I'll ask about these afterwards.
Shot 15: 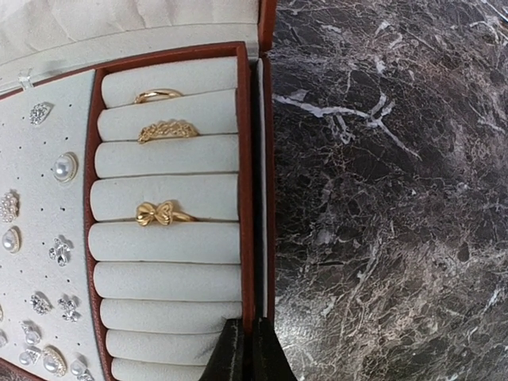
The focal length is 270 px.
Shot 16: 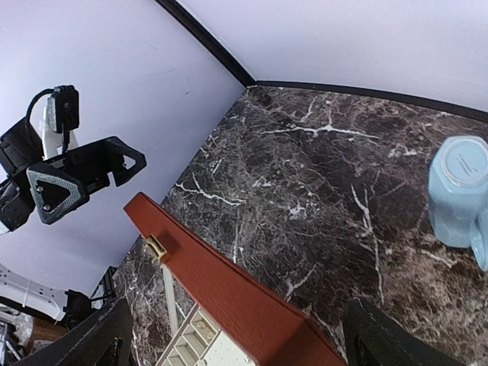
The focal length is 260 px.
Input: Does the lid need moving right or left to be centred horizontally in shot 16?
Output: left
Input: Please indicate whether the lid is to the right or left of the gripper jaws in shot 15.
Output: left
